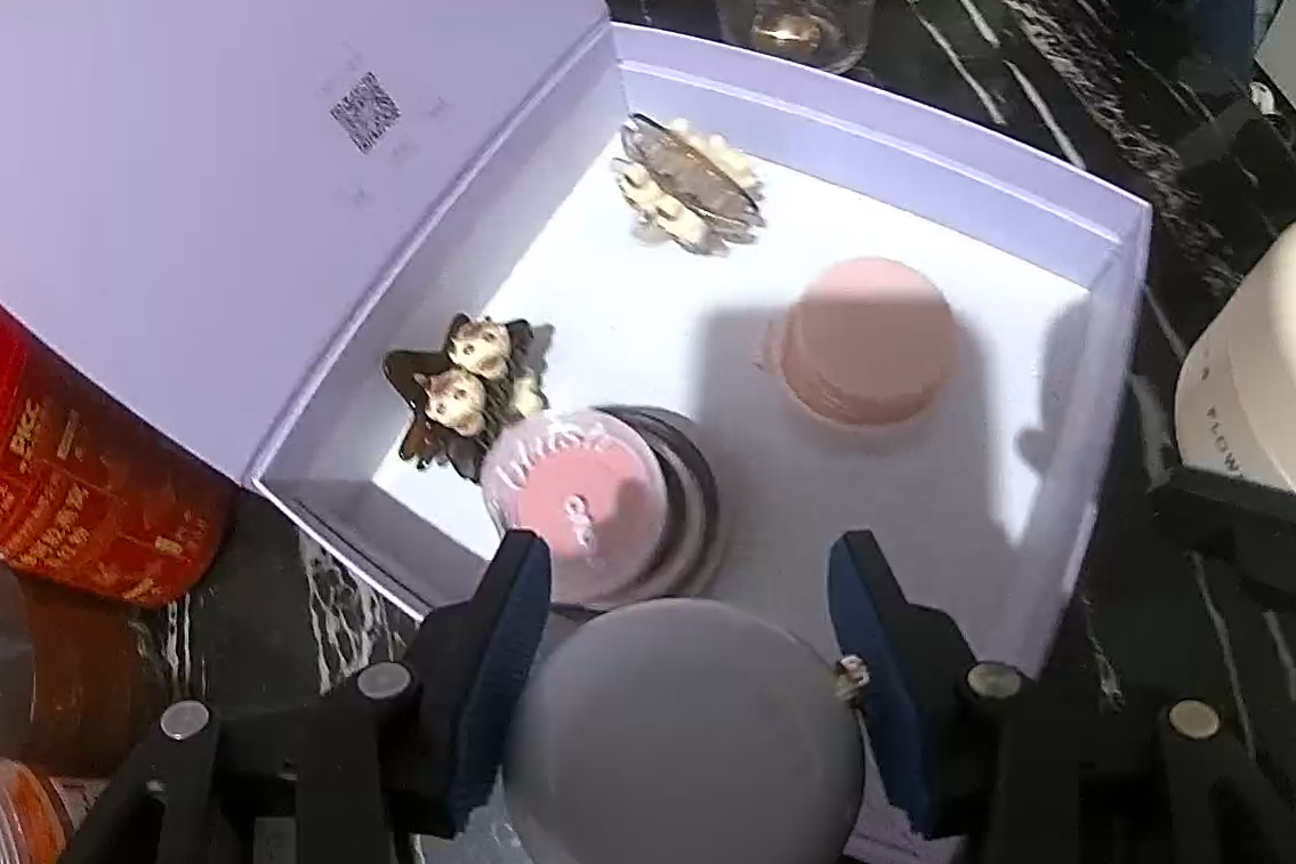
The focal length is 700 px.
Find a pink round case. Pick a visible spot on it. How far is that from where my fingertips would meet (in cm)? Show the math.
Where the fingertips would meet: at (689, 540), depth: about 13.1 cm
Pink round case: at (868, 341), depth: about 21.1 cm
Ahead = object depth - fingertip depth = 21.1 - 13.1 = 8.0 cm
Right of the fingertips: about 5.5 cm
Down from the fingertips: about -4.0 cm
Straight-line distance = sqrt(ahead^2 + right^2 + down^2) = sqrt(8.0^2 + 5.5^2 + (-4.0)^2) = 10.5 cm
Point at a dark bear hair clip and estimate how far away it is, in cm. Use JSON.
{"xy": [474, 387], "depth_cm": 21.3}
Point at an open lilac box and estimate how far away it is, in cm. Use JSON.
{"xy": [1131, 267], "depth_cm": 20.4}
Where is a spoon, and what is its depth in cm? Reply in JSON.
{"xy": [787, 31], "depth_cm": 29.5}
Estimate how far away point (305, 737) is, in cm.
6.2
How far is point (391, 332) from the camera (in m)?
0.225
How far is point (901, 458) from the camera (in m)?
0.233
